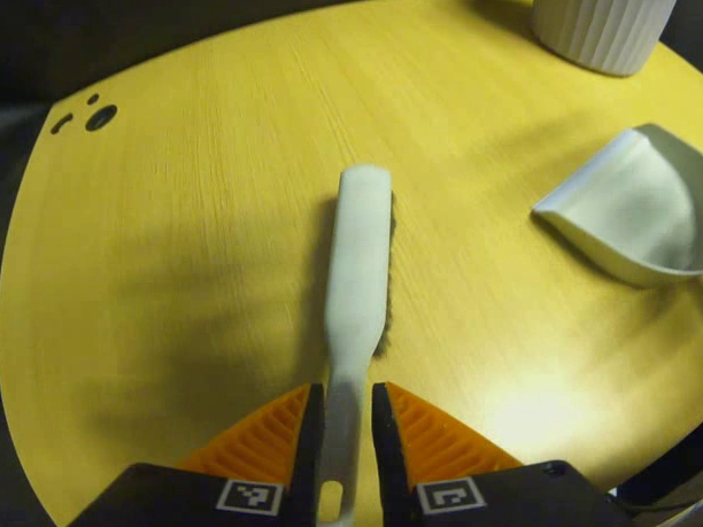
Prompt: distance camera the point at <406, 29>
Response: 13.3 inches

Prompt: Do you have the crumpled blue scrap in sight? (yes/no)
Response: no

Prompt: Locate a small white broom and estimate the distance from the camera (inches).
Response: <357, 264>, 7.1 inches

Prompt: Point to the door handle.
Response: No door handle in view, so I can't say.

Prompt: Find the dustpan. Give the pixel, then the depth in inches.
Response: <636, 208>, 8.9 inches

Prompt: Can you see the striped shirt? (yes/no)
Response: no

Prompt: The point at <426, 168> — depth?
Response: 10.4 inches

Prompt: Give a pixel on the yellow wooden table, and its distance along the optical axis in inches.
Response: <176, 288>, 9.5 inches

